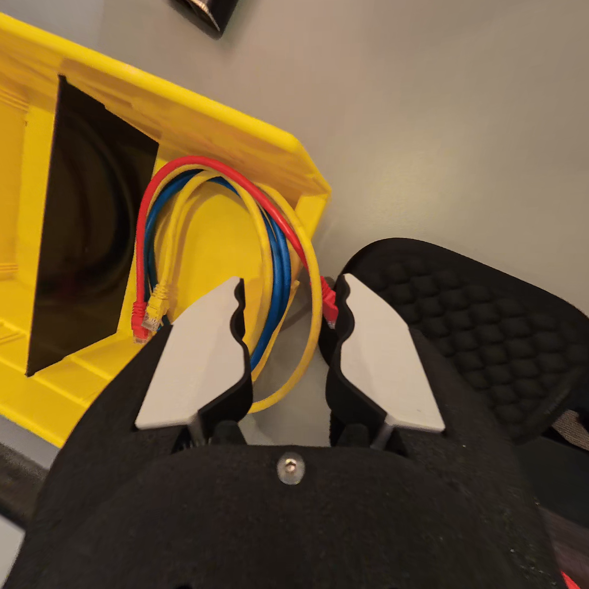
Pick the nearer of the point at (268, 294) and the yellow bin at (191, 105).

the yellow bin at (191, 105)

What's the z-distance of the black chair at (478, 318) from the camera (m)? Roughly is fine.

~0.17 m

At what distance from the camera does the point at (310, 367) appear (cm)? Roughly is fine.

~23 cm

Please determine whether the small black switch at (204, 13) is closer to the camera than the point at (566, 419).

yes

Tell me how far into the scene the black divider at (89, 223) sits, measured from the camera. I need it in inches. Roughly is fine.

~7 in

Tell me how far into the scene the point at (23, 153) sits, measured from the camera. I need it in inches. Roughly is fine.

~9 in

